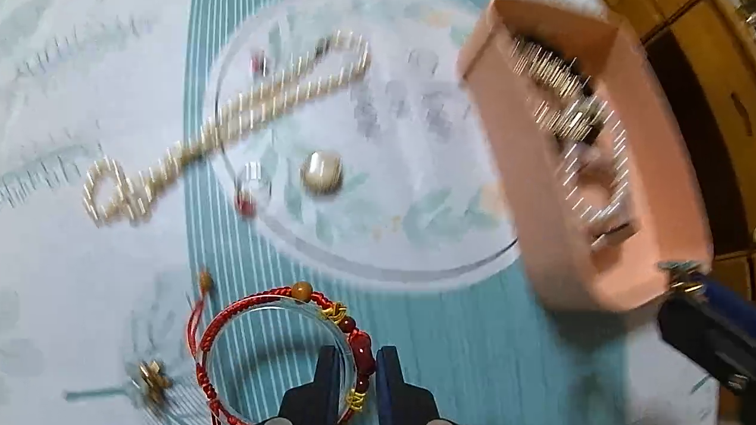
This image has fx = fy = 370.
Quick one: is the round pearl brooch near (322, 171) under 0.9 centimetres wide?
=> no
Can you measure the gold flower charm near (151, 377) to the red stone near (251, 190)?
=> 10.2 centimetres
